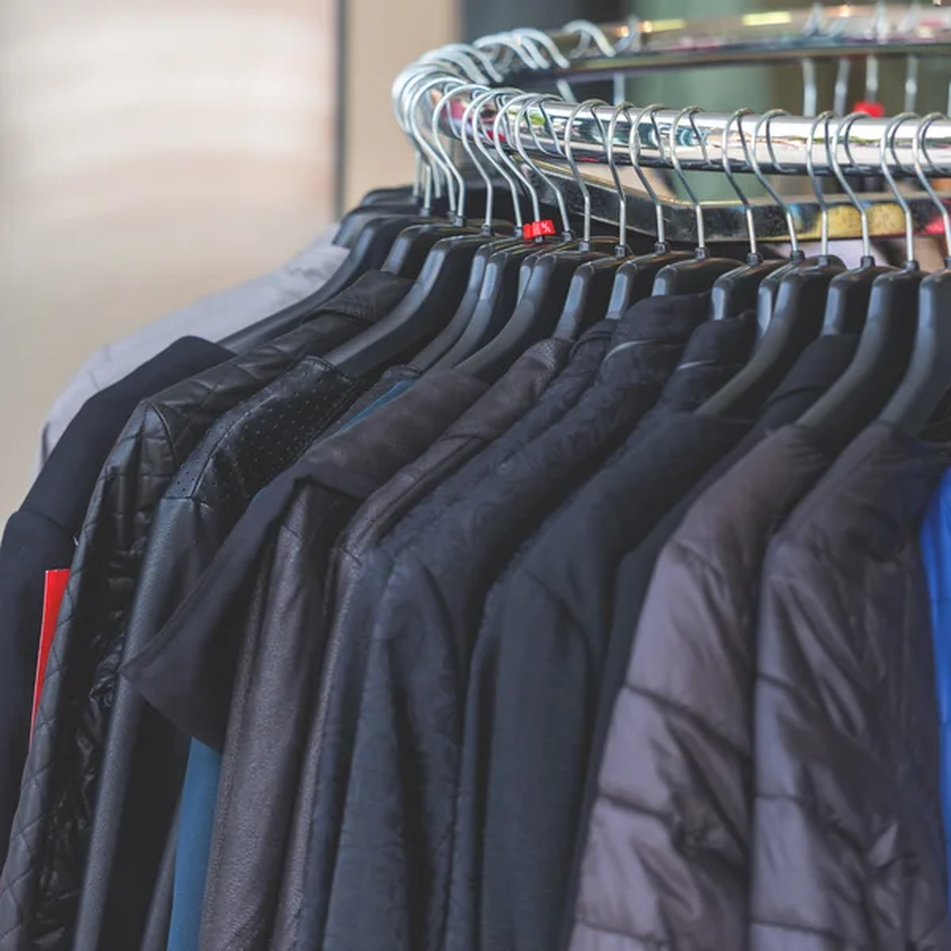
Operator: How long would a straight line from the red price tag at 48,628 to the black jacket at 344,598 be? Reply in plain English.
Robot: The Euclidean distance from the red price tag at 48,628 to the black jacket at 344,598 measures 0.27 m.
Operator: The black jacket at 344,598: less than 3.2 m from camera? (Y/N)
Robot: Y.
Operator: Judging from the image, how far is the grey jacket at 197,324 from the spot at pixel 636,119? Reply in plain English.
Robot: distance from the grey jacket at 197,324 to the spot at pixel 636,119 is roughly 0.43 m
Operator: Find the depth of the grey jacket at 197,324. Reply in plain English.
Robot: Looking through the camera, the grey jacket at 197,324 is about 1.76 m away.
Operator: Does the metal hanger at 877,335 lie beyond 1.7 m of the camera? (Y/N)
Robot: N.
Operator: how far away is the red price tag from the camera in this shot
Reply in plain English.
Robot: From the viewpoint of this photo, the red price tag is 1.48 m away.
